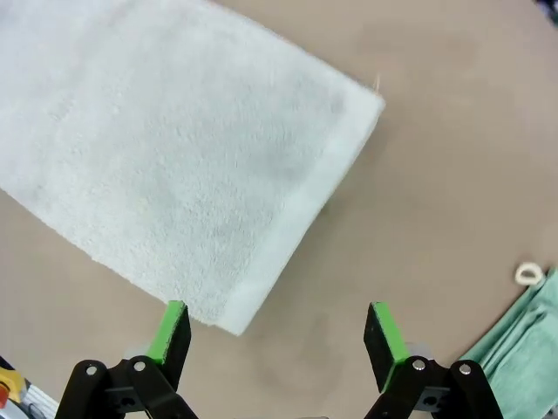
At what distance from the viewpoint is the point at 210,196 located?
7.14 inches

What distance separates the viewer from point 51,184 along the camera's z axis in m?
0.18

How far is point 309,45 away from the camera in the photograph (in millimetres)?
160

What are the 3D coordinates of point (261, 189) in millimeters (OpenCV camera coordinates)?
(-11, -15, 181)

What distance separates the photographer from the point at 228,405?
0.23m

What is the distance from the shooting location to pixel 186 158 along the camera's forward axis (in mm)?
175

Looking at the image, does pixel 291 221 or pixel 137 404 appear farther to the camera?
pixel 291 221

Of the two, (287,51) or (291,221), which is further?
(291,221)

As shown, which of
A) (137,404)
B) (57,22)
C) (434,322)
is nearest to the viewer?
(137,404)

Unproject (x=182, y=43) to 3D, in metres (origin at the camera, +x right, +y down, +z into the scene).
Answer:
(-0.056, -0.100, 0.157)

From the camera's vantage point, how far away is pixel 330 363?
218 mm

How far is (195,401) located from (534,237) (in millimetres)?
311

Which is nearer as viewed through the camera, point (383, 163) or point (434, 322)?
point (383, 163)

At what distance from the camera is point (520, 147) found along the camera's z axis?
17.5 cm

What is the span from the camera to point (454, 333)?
215 millimetres

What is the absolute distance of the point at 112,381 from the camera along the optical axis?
0.267 ft

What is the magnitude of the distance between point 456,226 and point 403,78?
0.10 meters

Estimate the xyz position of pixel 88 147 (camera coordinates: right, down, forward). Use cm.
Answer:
(-12.2, -4.3, 17.1)

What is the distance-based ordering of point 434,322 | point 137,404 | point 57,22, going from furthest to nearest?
1. point 434,322
2. point 57,22
3. point 137,404

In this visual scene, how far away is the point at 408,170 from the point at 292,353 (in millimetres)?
148

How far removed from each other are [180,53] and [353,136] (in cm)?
11.1

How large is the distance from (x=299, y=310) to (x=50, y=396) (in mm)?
303
